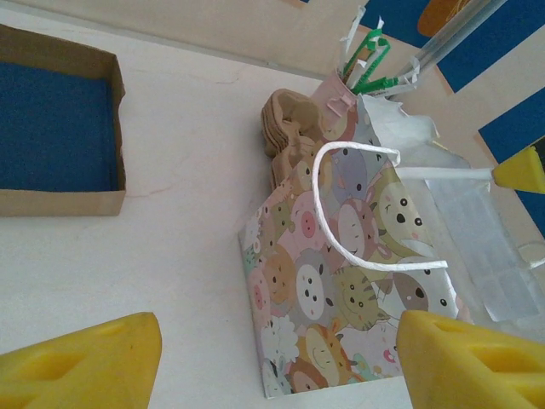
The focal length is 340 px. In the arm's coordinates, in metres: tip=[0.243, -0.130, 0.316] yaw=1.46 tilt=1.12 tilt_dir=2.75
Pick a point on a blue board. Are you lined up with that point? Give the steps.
Blue board: pixel (57, 140)
Spot straight below the gripper: (117, 398)
Error right in the image ≈ -0.133 m
Error up in the image ≈ 0.260 m
Image right, in the arm's axes = (cos(yaw), sin(yaw)) = (cos(1.46), sin(1.46)) = (0.111, 0.994)
Image up, in the arm's axes = (-sin(yaw), cos(yaw)) = (-0.994, 0.111)
Move = error right × image right + error up × image up = -0.133 × (0.111, 0.994) + 0.260 × (-0.994, 0.111) = (-0.273, -0.103) m
Target = tip + move = (0.243, -0.130) + (-0.273, -0.103) = (-0.030, -0.233) m
Length of the move = √((-0.273)² + (-0.103)²) = 0.292 m
Lined up (within 0.02 m)? 0.292 ≥ 0.02, so no
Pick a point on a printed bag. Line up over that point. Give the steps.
Printed bag: pixel (326, 313)
Spot straight below the gripper: (117, 398)
Error right in the image ≈ 0.137 m
Error up in the image ≈ 0.061 m
Image right, in the arm's axes = (cos(yaw), sin(yaw)) = (cos(1.46), sin(1.46)) = (0.111, 0.994)
Image up, in the arm's axes = (-sin(yaw), cos(yaw)) = (-0.994, 0.111)
Move = error right × image right + error up × image up = 0.137 × (0.111, 0.994) + 0.061 × (-0.994, 0.111) = (-0.045, 0.143) m
Target = tip + move = (0.243, -0.130) + (-0.045, 0.143) = (0.198, 0.013) m
Length of the move = √((-0.045)² + 0.143²) = 0.150 m
Already lined up (within 0.02 m)? 0.150 ≥ 0.02, so no
